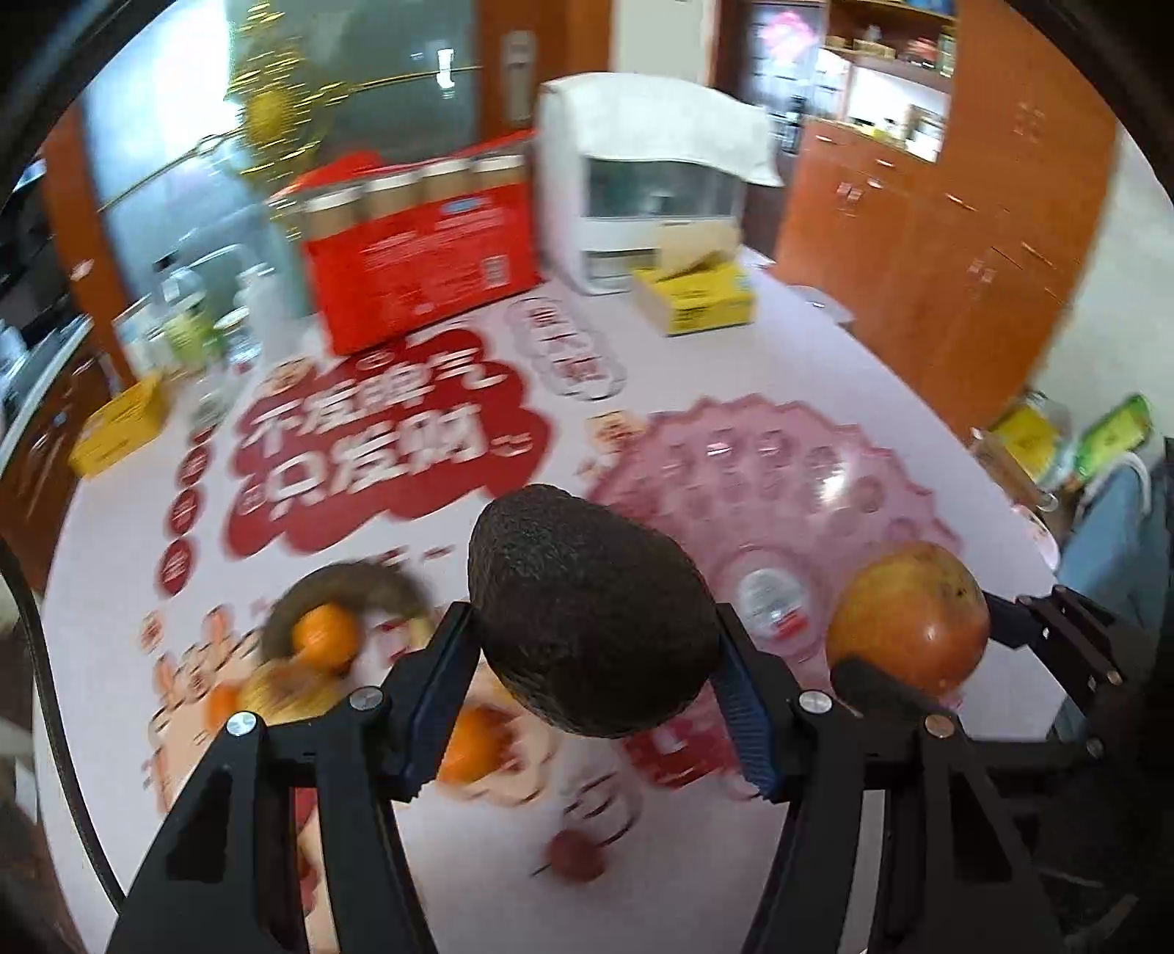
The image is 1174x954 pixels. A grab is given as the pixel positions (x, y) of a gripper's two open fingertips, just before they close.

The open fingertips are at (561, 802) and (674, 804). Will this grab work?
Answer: No

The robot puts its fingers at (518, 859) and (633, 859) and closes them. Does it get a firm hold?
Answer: Yes

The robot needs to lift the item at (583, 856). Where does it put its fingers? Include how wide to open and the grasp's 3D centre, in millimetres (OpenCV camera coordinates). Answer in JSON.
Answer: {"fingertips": [[531, 855], [620, 849]], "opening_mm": 49, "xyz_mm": [-5, 195, 192]}

